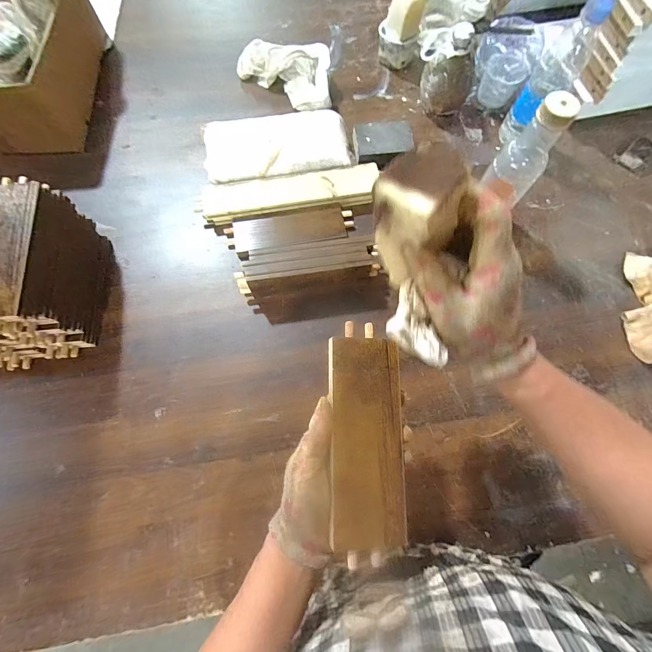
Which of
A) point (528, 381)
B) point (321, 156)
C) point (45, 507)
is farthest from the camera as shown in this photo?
point (321, 156)

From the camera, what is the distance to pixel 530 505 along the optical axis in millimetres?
438

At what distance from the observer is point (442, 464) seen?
45.4 centimetres

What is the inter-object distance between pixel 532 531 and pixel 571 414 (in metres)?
0.271

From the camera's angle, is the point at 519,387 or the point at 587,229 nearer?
the point at 519,387

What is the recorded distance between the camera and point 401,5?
58.4cm

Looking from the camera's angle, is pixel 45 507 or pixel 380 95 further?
pixel 380 95

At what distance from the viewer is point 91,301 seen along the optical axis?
478 millimetres

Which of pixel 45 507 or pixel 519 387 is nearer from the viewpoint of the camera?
pixel 519 387

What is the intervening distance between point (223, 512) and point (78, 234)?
41.6 cm

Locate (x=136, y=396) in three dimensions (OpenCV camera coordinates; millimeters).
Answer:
(-264, 98, 474)

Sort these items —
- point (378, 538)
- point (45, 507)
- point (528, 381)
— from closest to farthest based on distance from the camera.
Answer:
point (528, 381)
point (378, 538)
point (45, 507)

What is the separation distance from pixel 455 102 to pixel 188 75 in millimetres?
502

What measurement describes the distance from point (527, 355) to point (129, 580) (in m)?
0.506

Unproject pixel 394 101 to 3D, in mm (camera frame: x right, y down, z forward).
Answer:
(127, -417, 633)

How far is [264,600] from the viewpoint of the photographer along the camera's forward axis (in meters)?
0.277

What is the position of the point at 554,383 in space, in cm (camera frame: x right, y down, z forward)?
(17.7, 4.5, 26.4)

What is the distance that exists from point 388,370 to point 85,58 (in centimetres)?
74.1

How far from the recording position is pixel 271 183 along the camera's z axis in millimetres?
547

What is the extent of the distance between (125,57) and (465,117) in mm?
659

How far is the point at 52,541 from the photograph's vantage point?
1.379ft

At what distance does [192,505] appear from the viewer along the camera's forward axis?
43.5 cm

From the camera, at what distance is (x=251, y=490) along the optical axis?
44.7cm
